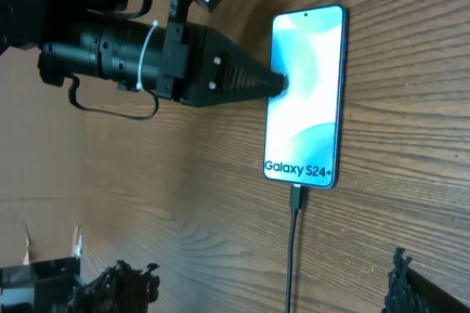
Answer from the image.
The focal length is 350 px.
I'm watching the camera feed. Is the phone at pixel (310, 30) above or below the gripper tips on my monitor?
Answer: above
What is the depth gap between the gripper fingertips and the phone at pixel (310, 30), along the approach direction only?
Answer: 265 mm
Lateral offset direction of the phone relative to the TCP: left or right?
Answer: right
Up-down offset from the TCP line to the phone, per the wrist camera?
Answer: 41 mm up
